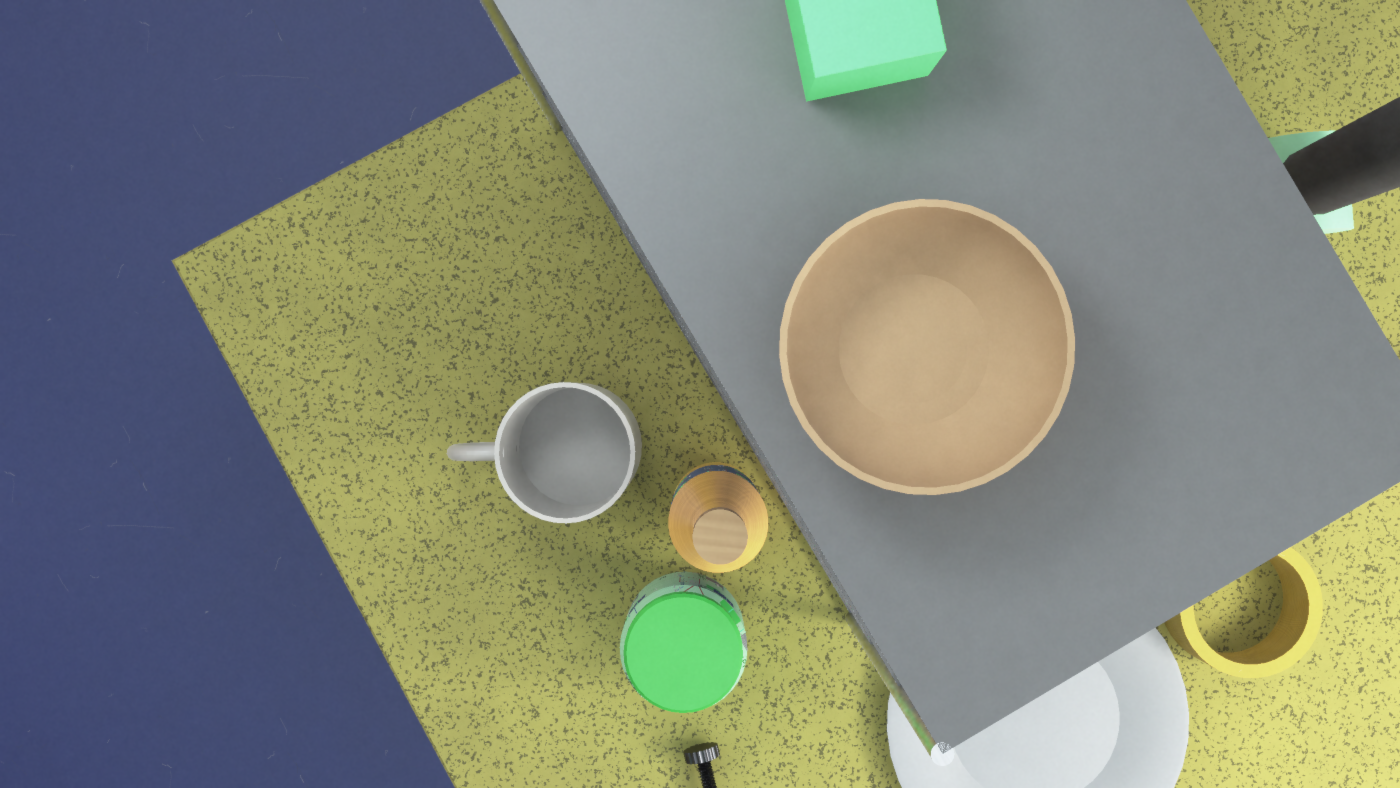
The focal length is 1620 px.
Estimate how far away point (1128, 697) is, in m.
1.105
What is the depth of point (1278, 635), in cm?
109.6
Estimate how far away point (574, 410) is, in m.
1.107
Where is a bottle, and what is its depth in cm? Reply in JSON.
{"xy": [717, 518], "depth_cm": 88.0}
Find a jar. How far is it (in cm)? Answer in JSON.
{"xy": [683, 642], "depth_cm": 101.1}
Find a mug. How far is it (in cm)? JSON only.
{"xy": [562, 451], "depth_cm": 110.7}
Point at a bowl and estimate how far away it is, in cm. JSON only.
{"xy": [927, 347], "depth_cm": 69.5}
